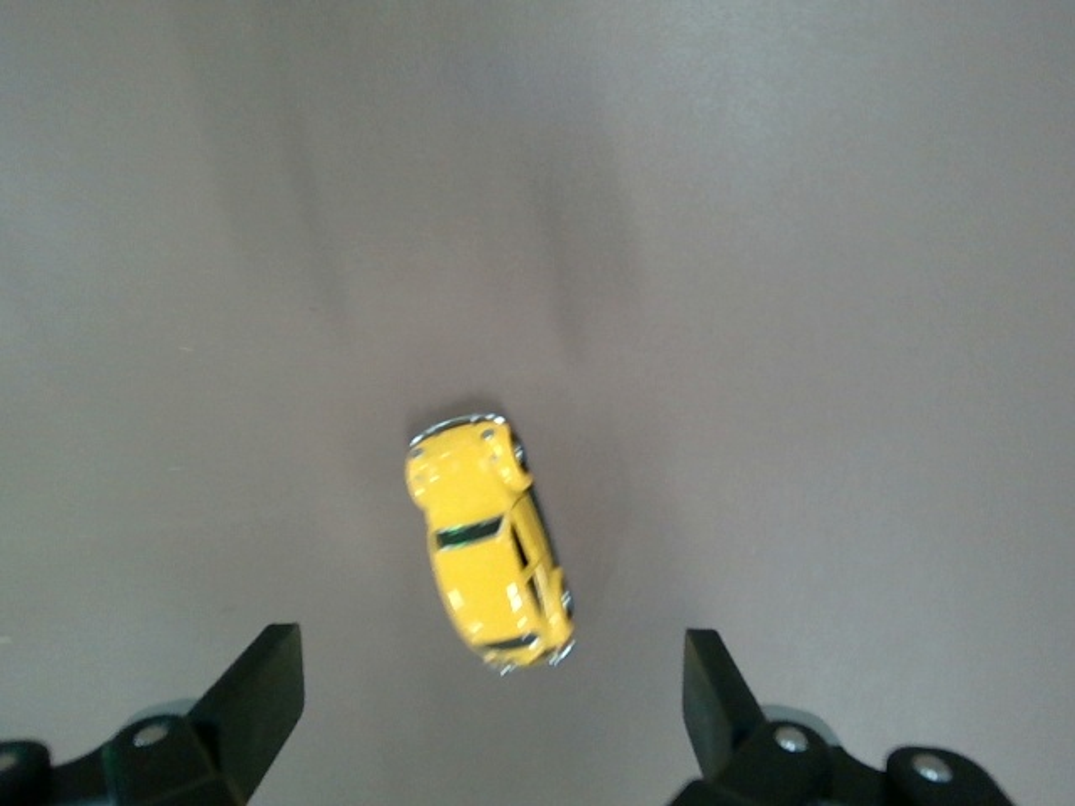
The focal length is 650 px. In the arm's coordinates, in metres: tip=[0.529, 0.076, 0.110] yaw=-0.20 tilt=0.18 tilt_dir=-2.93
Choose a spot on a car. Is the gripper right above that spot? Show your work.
Car: pixel (487, 543)
Where the gripper would land: (557, 495)
Offset right in the picture ~ -0.023 m
Offset up in the picture ~ -0.009 m
Picture right, in the arm's axes = (cos(yaw), sin(yaw)) = (cos(-0.20), sin(-0.20)) = (0.980, -0.199)
Picture up, in the arm's axes = (-sin(yaw), cos(yaw)) = (0.199, 0.980)
Move = offset right * picture right + offset up * picture up = -0.023 * (0.980, -0.199) + (-0.009) * (0.199, 0.980) = (-0.024, -0.004) m
Target = tip + move = (0.529, 0.076) + (-0.024, -0.004) = (0.505, 0.072) m
Length of the move = sqrt((-0.024)**2 + (-0.004)**2) = 0.024 m
Lined up (within 0.02 m)? 0.024 >= 0.02, so no
